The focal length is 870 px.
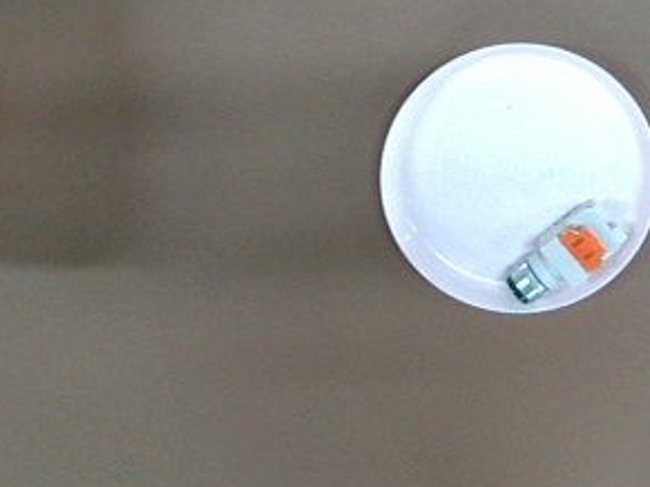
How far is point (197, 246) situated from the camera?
2.096 ft

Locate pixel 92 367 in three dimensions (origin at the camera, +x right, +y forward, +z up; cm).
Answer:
(-16.9, 68.7, -9.1)

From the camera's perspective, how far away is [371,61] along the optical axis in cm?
57.2

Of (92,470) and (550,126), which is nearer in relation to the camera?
(550,126)

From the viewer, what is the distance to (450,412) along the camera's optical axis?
0.641m

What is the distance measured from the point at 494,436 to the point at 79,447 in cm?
31.9

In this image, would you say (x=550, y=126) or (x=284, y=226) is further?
(x=284, y=226)

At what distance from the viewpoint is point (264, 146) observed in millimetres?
605

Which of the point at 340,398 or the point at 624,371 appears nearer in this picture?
the point at 624,371

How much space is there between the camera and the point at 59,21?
0.607 m

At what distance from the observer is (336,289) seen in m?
0.628

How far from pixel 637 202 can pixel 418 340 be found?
185 mm

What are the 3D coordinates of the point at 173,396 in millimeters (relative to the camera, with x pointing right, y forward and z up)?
(-110, 681, -113)

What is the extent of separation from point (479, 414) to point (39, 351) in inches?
13.00

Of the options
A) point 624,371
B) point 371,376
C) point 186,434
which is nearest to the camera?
point 624,371

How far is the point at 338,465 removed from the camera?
673mm

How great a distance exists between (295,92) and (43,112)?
177 millimetres

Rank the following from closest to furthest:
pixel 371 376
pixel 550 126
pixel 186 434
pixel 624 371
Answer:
pixel 550 126 < pixel 624 371 < pixel 371 376 < pixel 186 434

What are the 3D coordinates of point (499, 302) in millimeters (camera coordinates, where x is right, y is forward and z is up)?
(120, 591, -41)

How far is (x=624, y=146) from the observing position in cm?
54.9

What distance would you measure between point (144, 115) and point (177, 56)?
0.156 feet

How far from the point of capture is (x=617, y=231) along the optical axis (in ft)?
1.831

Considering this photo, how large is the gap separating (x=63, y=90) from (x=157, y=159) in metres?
0.078
